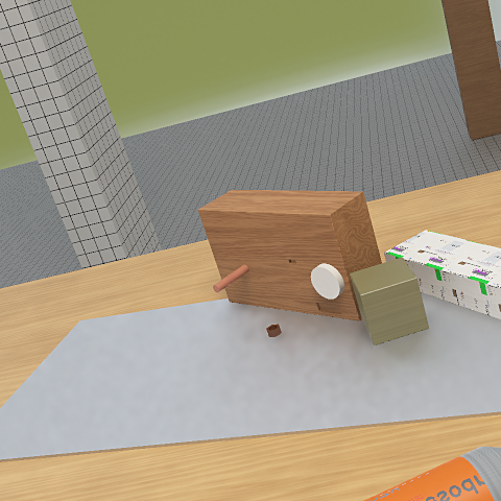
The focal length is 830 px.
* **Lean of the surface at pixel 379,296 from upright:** 0 deg
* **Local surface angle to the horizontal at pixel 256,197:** 0 deg
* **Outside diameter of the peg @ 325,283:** 3.4 centimetres
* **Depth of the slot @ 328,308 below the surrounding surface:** 0.3 centimetres
